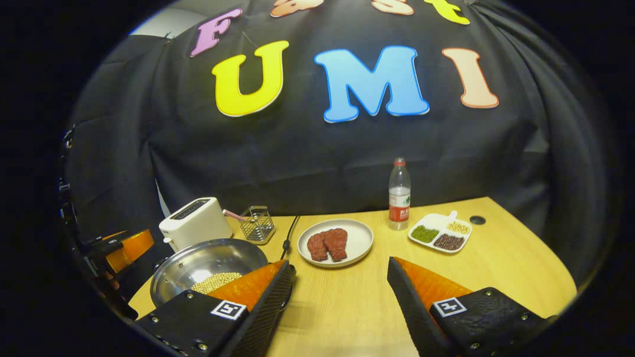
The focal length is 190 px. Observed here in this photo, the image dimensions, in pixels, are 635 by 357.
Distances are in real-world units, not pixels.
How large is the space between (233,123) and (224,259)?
0.538m

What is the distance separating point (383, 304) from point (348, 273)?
0.410ft

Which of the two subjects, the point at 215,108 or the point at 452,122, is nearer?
the point at 452,122

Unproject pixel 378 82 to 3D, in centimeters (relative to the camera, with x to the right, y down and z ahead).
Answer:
(18.7, -35.4, 51.2)

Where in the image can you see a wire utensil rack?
(256,223)

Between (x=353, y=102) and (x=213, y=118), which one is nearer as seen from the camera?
(x=353, y=102)

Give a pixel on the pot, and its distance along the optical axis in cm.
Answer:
(206, 266), 33.5 cm

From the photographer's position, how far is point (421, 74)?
0.465 metres

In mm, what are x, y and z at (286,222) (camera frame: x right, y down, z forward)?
(-115, 178, 655)

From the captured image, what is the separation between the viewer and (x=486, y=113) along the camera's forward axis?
42.3cm

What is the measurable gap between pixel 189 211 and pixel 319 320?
0.486m

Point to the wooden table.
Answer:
(488, 275)

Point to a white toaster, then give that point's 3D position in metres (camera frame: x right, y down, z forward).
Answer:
(193,222), at (-0.353, 0.133, 0.431)

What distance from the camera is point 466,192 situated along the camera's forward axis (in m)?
0.527

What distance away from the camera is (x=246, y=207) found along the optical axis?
74.4cm

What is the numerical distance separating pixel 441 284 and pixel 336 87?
0.624m

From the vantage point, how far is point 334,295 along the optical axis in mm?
318

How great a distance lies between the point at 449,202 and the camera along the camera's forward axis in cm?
55.7

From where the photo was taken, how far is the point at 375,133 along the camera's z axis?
56.9 centimetres

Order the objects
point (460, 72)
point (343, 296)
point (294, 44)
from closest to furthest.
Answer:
point (343, 296)
point (460, 72)
point (294, 44)

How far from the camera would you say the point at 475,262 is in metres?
0.272

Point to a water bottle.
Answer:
(398,196)
